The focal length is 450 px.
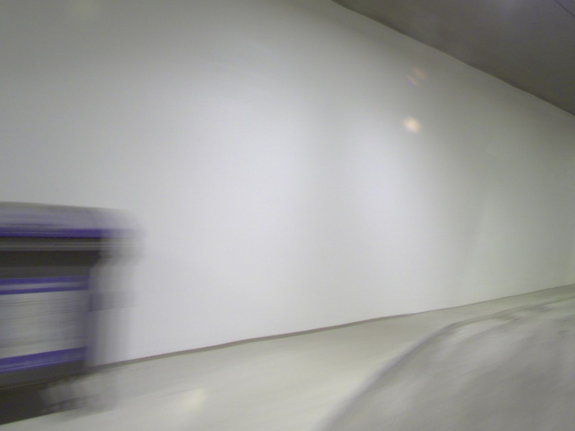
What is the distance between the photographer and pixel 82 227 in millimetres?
3218

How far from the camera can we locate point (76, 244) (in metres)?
3.17

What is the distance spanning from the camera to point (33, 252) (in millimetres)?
3026

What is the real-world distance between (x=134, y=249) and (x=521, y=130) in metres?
8.58

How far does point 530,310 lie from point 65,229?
8007mm

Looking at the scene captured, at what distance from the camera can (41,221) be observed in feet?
10.2

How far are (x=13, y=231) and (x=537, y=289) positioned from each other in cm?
1046

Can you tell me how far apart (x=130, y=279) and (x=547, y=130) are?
33.1ft

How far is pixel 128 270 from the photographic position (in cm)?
452

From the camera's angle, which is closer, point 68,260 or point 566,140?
point 68,260

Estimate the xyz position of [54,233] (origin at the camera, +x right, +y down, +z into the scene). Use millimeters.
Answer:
(-1572, 118, 3110)

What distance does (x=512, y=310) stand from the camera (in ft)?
26.8

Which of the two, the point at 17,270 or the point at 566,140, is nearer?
the point at 17,270

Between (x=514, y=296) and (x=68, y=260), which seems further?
(x=514, y=296)

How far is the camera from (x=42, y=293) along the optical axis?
3.09 metres

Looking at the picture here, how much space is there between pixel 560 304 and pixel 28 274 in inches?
367

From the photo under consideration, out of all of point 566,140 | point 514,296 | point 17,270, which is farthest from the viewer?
point 566,140

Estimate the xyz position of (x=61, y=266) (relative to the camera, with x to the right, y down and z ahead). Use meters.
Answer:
(-1.55, 0.34, 3.14)

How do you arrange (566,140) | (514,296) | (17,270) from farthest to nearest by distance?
(566,140), (514,296), (17,270)

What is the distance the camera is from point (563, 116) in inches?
441

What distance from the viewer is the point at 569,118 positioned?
37.4 feet

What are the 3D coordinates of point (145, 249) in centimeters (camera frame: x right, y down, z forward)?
(-143, 34, 463)

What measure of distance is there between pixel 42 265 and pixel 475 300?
7.67m
